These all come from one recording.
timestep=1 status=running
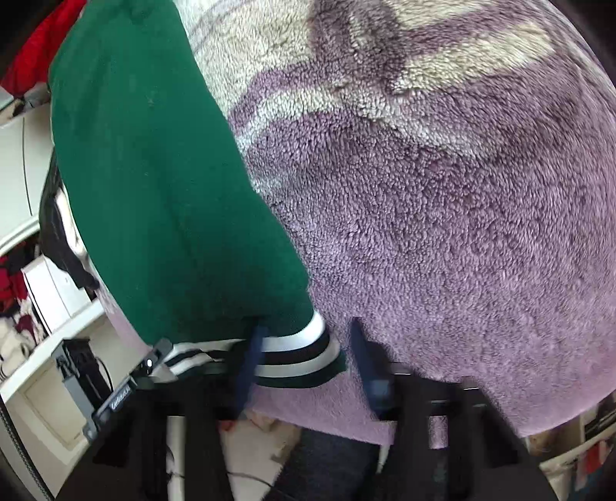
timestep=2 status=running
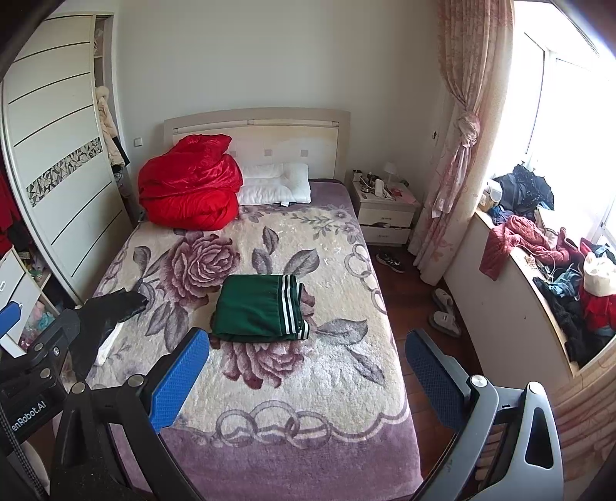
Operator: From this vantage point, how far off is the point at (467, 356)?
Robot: 1545 millimetres
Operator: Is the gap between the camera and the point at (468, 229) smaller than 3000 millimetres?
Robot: yes
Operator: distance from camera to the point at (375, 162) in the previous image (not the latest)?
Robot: 97 millimetres
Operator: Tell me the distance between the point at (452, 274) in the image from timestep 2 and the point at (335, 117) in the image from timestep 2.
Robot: 1783 millimetres
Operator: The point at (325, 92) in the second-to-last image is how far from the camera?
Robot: 87 millimetres
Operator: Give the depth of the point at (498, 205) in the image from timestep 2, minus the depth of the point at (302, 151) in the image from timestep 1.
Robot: 1311 millimetres
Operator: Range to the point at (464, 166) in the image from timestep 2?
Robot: 1386 millimetres
